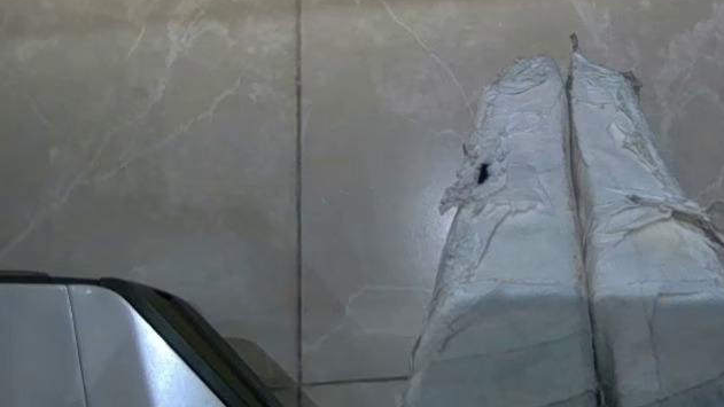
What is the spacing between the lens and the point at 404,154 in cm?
64.7

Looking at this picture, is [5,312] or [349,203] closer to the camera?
[5,312]

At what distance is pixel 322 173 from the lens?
0.66m

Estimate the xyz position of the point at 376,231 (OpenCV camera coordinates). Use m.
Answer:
(0.015, 0.022, 0.641)

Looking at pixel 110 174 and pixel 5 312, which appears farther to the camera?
pixel 110 174

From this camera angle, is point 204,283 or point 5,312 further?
point 204,283

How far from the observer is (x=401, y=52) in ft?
2.18

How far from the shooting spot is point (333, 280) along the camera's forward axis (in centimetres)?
64.3

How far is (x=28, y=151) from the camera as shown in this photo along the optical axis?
2.354 ft

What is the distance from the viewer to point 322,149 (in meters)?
0.66

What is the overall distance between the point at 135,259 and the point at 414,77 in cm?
28.5

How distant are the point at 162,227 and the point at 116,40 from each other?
0.607 feet

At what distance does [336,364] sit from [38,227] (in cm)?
28.9

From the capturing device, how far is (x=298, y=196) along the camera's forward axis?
659 mm

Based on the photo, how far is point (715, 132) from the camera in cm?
59.7

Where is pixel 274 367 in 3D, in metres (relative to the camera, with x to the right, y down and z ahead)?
(-0.067, 0.132, 0.642)

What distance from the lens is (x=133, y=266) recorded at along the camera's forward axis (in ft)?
2.23

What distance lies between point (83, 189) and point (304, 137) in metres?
0.20

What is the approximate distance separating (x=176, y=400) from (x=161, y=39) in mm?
403

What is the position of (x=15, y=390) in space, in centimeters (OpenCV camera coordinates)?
(-17.3, 9.3, 42.5)

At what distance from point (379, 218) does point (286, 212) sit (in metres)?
0.08
